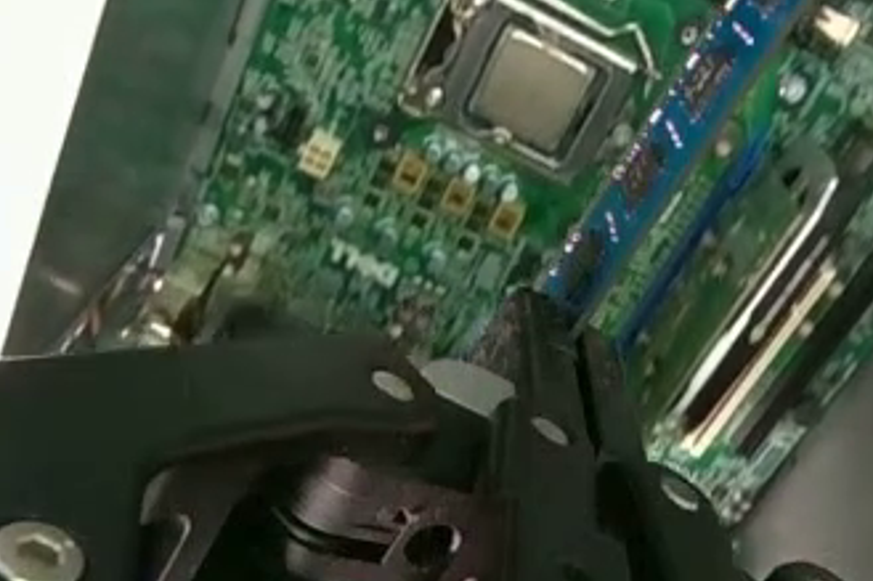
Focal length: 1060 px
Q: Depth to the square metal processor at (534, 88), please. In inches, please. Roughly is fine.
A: 13
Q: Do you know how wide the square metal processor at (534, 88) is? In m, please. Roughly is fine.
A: 0.03
